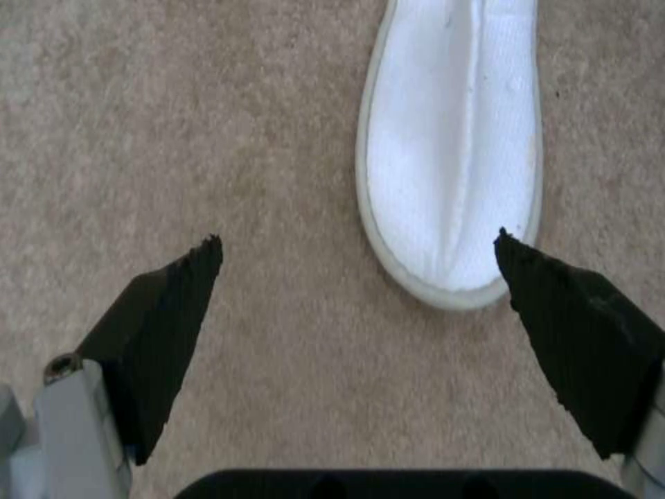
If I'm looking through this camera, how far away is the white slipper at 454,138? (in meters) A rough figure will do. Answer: 0.20 m
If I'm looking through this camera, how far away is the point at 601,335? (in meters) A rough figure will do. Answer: 0.08 m
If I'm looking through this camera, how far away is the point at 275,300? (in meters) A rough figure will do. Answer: 0.21 m
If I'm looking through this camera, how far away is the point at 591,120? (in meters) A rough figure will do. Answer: 0.23 m
